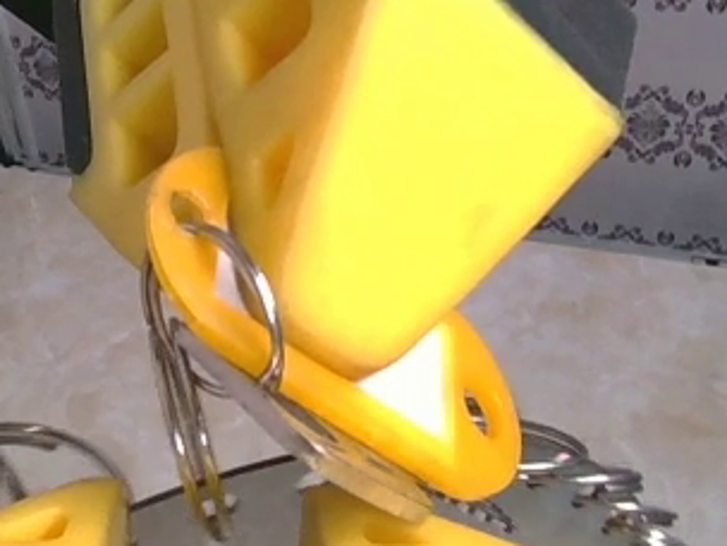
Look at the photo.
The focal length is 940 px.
Weighing the spot at pixel (283,429) against the spot at pixel (147,173) for camera distance, the nearer is the spot at pixel (283,429).
The spot at pixel (338,504) and the spot at pixel (419,427) sit about 10 millimetres from each other.
Of the spot at pixel (254,288) and the spot at pixel (677,250), the one sitting further away is the spot at pixel (677,250).
The range from the camera to the spot at pixel (419,427) is 90 millimetres.
